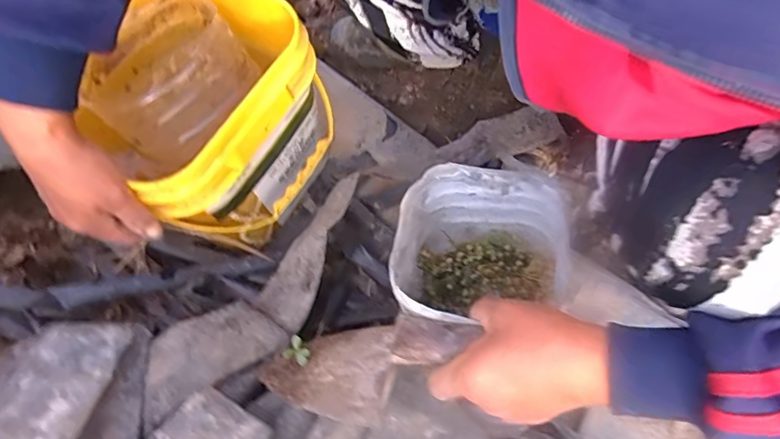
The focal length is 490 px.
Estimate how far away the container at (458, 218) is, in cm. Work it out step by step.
Opposite edges: (389, 255), (571, 255)
True span ≈ 16.8 cm
Span in the image = 571 − 389 = 182 px
Distance from the camera = focal length × true span / span in the image = 490 × 16.8 / 182 = 45.2 cm
